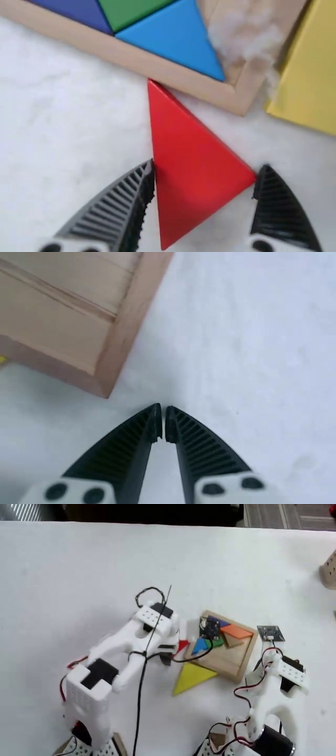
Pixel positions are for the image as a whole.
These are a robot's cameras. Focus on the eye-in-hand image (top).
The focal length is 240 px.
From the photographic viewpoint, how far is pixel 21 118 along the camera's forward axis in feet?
0.43

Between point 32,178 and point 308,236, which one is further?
point 32,178

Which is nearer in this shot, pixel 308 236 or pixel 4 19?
pixel 308 236

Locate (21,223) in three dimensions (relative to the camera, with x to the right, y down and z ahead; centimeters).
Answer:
(-9.9, 6.6, 16.1)

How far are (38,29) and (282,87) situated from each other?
0.10 m

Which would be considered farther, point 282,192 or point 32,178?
point 32,178

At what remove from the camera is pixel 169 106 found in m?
0.11

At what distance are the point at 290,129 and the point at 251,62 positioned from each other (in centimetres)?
3.9

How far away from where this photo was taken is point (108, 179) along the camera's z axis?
0.446ft

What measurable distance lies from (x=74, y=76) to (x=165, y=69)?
1.97 inches

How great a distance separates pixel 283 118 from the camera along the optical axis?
9.9 cm

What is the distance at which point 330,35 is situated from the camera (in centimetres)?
8.7

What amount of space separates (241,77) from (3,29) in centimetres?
11.6

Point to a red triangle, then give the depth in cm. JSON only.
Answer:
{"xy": [194, 173], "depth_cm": 11.9}

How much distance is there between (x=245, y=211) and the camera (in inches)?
5.04

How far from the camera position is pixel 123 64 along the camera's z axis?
10.0 centimetres

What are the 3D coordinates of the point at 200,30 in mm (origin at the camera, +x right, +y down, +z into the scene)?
(12, -37, 91)

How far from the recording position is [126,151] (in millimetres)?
128
